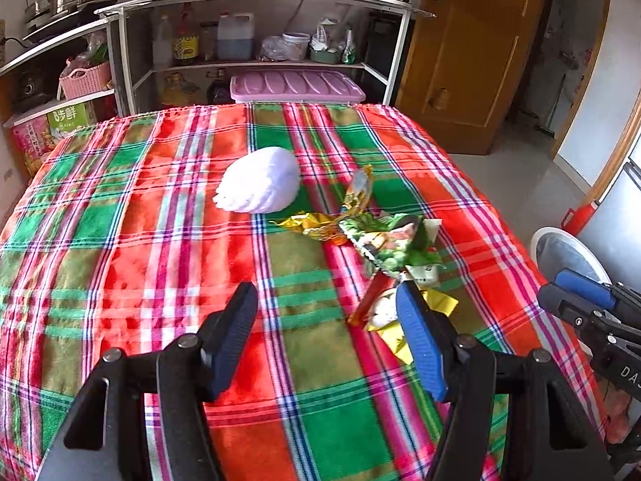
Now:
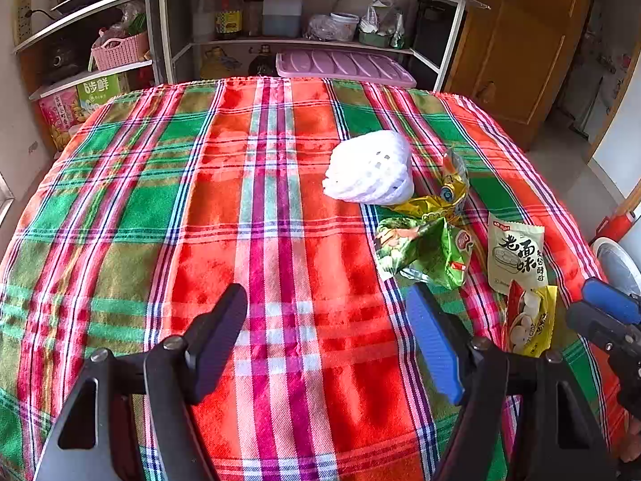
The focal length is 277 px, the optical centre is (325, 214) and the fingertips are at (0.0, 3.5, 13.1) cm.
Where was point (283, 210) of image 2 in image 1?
[188, 219]
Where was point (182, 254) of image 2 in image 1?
[114, 255]
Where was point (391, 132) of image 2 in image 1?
[276, 149]
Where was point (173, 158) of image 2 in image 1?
[116, 183]
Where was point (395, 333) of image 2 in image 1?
[262, 313]
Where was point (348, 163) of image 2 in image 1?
[236, 181]
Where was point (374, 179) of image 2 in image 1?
[249, 193]
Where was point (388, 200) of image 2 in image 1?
[264, 209]
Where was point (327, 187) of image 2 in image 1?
[218, 202]
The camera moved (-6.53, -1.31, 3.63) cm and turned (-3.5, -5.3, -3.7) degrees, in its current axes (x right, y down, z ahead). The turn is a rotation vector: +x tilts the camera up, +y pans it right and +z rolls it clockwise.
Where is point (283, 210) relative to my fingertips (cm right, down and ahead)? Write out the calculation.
In image 1: (188, 219)
Lens distortion: too large to triangulate
Depth ≈ 18.4 cm
Right of the camera = (x - centre x) · depth / focal length = (283 - 325) · 18.4 / 277 = -2.8 cm
Down from the camera = (y - centre y) · depth / focal length = (210 - 214) · 18.4 / 277 = -0.3 cm
From the fingertips = (right, down, depth) - fingertips = (-2.8, -0.3, 18.4) - (0.0, 3.5, 13.1) = (-2.8, -3.8, 5.3) cm
Between the fingers? no
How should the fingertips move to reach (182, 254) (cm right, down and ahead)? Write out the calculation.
In image 1: (114, 255)
Lens distortion: too large to triangulate
Depth ≈ 15.2 cm
Right of the camera ≈ -8.8 cm
Down from the camera ≈ 2.5 cm
From the fingertips = (right, down, depth) - fingertips = (-8.8, 2.5, 15.2) - (0.0, 3.5, 13.1) = (-8.8, -1.0, 2.1) cm
Between the fingers? no
